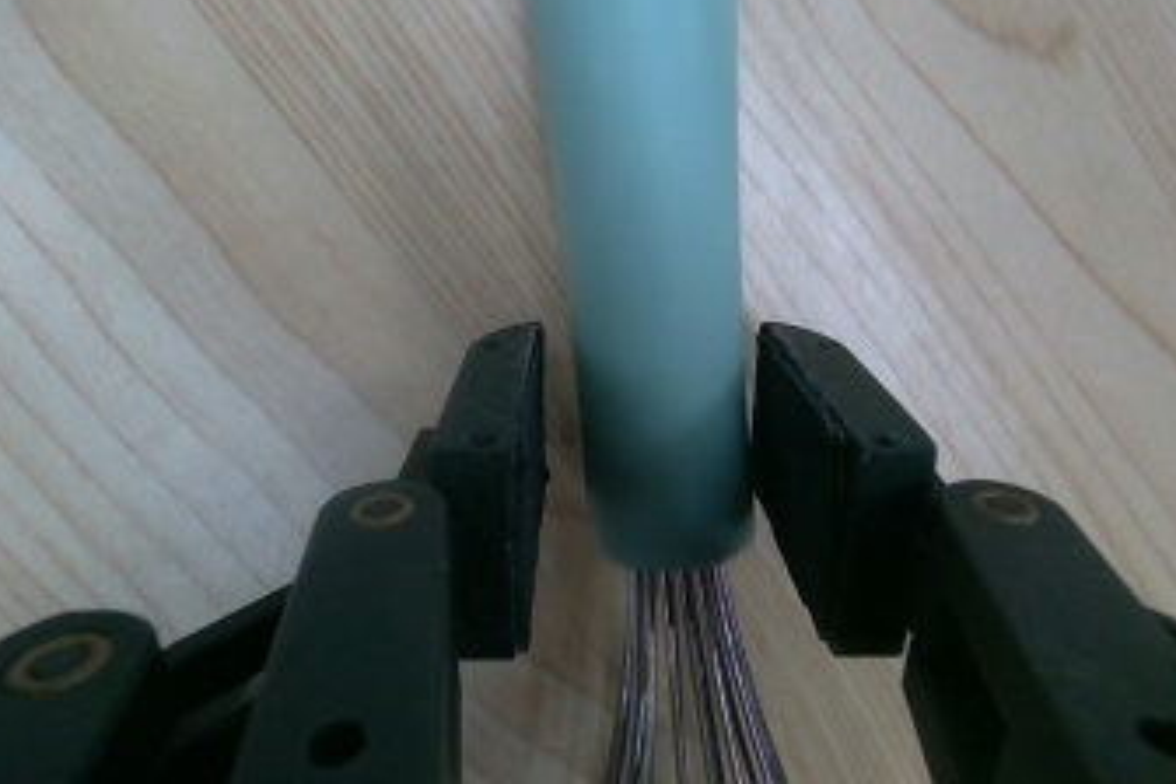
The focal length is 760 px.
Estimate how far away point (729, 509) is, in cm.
9.3
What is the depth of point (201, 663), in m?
0.063
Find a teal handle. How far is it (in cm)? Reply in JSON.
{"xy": [631, 1], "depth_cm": 7.5}
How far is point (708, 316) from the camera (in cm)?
8.5
